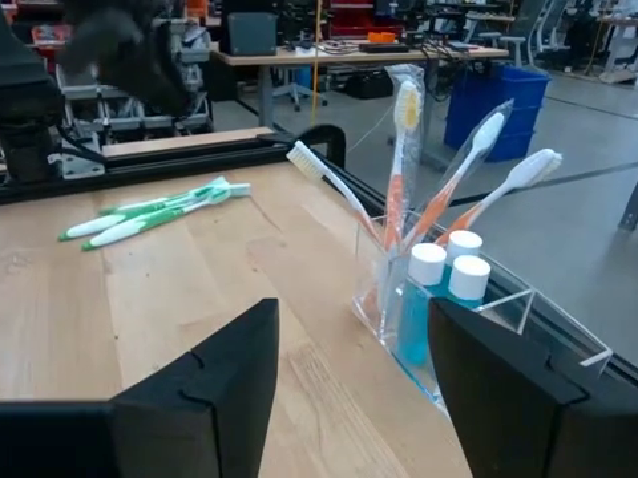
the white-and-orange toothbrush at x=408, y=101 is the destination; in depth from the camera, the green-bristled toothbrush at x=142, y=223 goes closer
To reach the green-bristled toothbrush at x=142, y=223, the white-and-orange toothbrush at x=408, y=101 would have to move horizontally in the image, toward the left.
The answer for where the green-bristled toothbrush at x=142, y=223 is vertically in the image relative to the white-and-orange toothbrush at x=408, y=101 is down.
